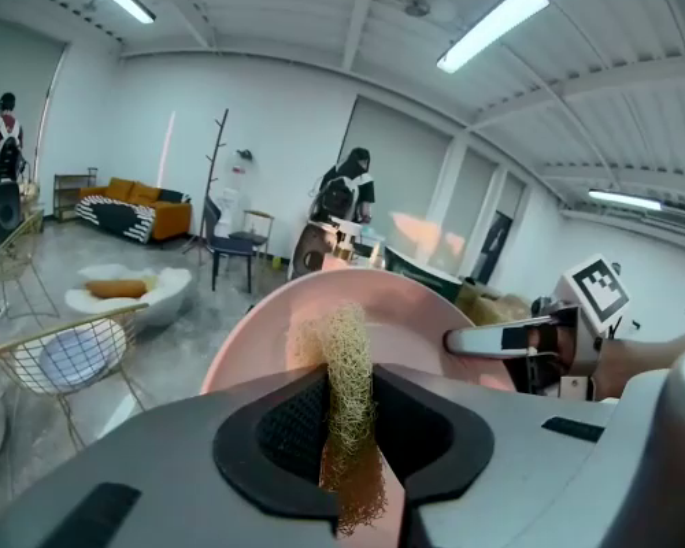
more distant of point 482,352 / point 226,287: point 226,287
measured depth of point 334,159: 2.56 m
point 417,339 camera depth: 0.20 m
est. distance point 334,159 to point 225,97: 1.74 m
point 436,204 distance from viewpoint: 2.93 m
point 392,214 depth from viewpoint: 3.00 m
